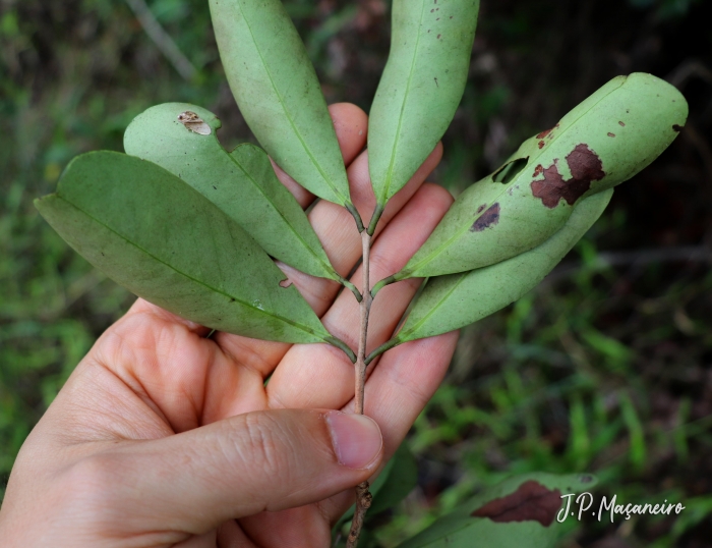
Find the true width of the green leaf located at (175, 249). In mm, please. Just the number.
27
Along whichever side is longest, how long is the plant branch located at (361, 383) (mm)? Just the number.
79
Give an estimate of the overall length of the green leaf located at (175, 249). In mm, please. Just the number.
74
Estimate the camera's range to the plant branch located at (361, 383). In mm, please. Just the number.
218
